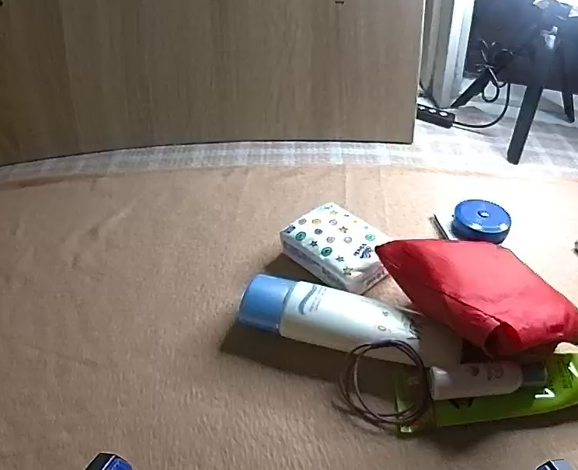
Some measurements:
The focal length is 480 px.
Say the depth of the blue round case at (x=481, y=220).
Somewhere near 37.5 cm.
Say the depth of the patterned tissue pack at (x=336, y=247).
Somewhere near 34.7 cm.
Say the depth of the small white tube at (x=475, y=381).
Somewhere near 25.2 cm.
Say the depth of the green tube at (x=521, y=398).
Somewhere near 25.2 cm.
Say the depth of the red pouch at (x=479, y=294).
Somewhere near 26.5 cm.
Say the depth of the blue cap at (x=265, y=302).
Somewhere near 30.9 cm.
